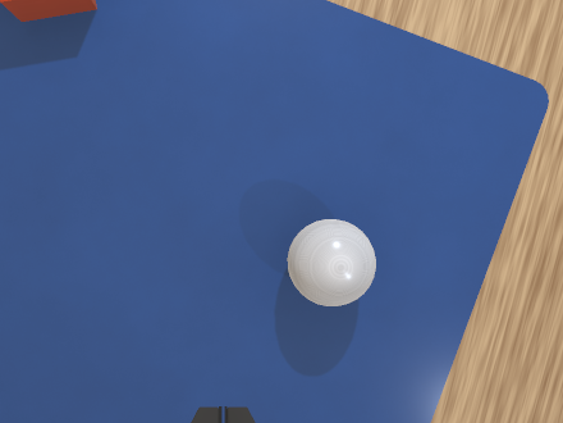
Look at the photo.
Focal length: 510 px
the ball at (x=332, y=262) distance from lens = 24 cm
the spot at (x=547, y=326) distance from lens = 30 cm
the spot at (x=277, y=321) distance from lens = 28 cm
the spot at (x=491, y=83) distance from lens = 29 cm
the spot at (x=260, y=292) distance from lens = 28 cm
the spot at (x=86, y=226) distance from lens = 26 cm
